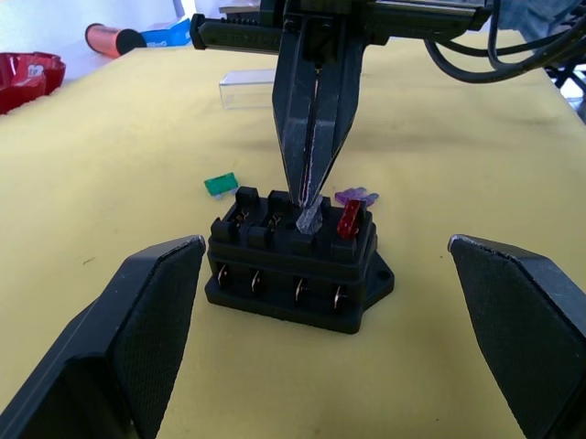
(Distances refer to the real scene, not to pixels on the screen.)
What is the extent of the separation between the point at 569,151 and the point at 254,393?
222 mm

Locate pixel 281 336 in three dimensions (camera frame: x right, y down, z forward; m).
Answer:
(-0.003, 0.044, 0.131)

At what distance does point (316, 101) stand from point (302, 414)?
106 millimetres

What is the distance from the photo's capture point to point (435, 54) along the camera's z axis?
287 mm

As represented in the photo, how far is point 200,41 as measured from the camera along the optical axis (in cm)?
18.1

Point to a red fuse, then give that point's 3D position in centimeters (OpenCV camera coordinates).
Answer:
(351, 219), at (2.2, 0.1, 13.1)

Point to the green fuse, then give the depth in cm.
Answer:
[222,184], 21.5 cm

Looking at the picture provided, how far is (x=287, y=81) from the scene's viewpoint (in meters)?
0.14

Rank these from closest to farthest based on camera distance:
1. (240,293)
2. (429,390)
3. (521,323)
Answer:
(521,323)
(429,390)
(240,293)

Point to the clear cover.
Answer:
(247, 91)

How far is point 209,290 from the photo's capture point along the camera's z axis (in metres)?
0.15

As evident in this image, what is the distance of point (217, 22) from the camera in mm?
171

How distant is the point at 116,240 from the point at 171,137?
0.402 ft

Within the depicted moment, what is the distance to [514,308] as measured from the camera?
7.3 centimetres

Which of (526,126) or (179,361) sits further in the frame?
(526,126)

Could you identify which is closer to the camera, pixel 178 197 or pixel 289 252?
pixel 289 252

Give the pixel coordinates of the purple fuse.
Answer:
[356, 197]

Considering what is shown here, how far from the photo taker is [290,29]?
0.485ft

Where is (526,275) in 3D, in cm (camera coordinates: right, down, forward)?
(4.7, 1.2, 7.1)

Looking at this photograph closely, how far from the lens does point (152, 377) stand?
0.07 meters
